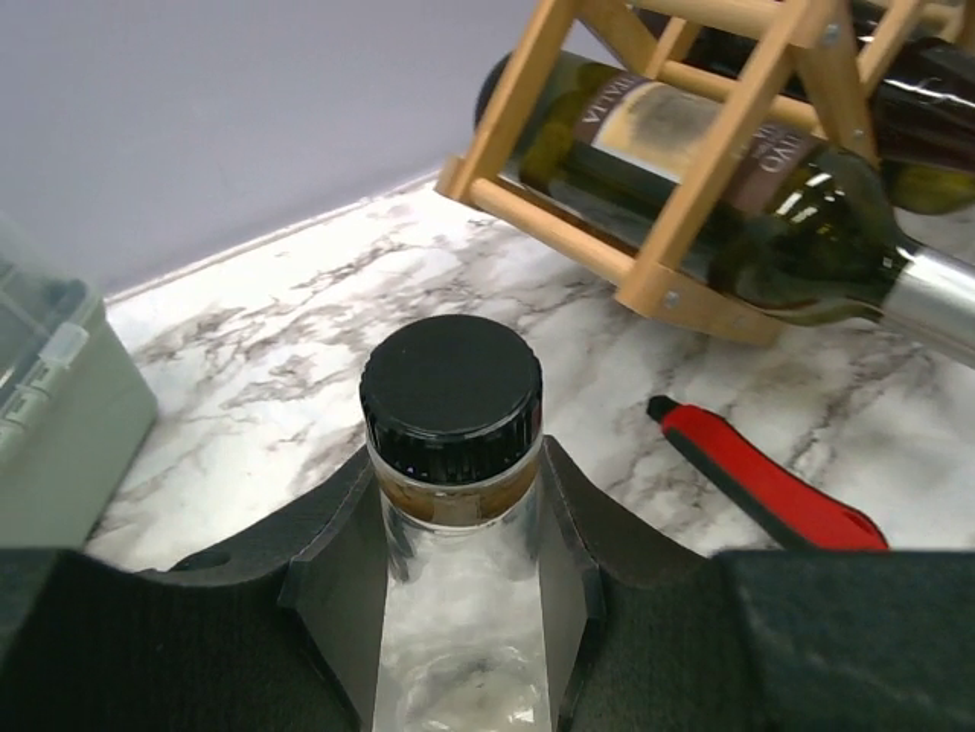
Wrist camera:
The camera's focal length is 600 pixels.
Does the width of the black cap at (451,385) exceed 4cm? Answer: Nope.
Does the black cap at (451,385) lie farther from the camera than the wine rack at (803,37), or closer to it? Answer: closer
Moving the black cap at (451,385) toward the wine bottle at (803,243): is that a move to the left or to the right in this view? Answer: right
